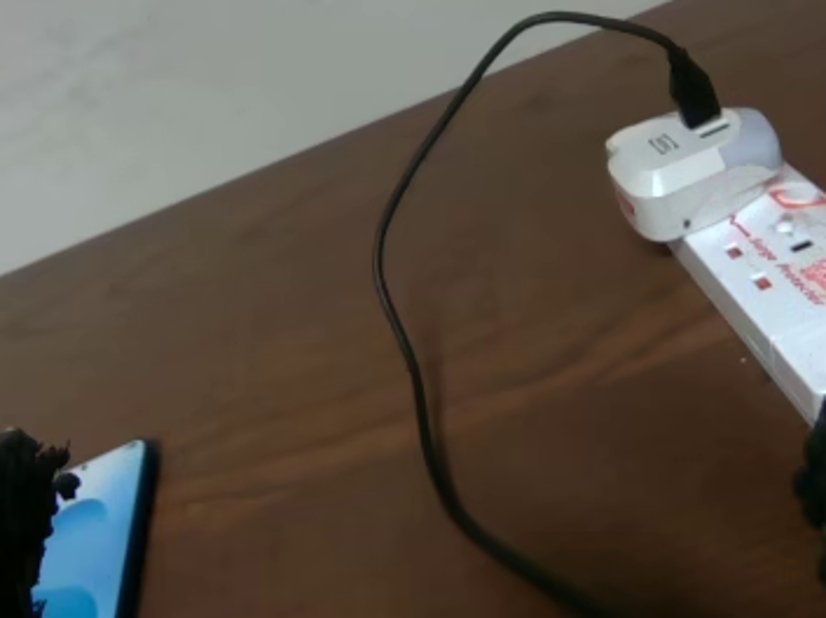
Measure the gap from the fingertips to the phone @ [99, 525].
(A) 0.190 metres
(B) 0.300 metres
B

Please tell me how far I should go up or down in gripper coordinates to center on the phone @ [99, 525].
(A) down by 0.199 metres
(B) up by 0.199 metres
A

